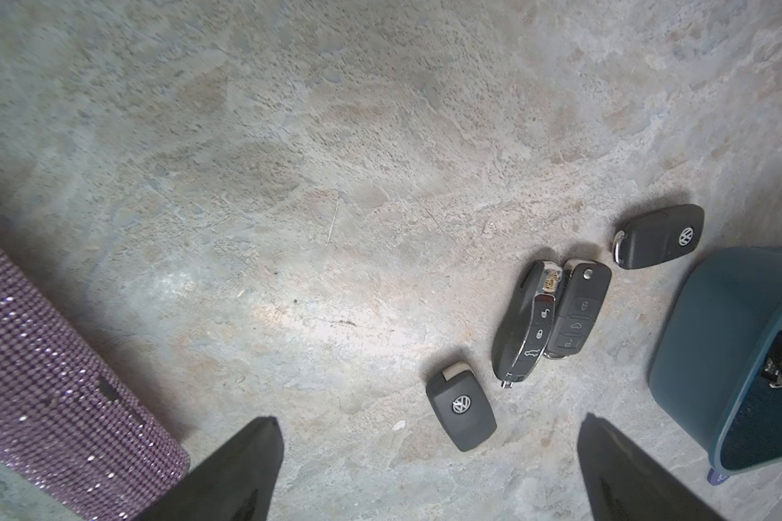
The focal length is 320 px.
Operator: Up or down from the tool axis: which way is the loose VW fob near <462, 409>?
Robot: Move down.
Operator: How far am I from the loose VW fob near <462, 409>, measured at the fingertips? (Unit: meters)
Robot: Something like 0.118m.
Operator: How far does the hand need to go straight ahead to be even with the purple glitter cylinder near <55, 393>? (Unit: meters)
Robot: I'd say 0.019m.
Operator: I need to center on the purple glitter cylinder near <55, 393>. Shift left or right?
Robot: Left!
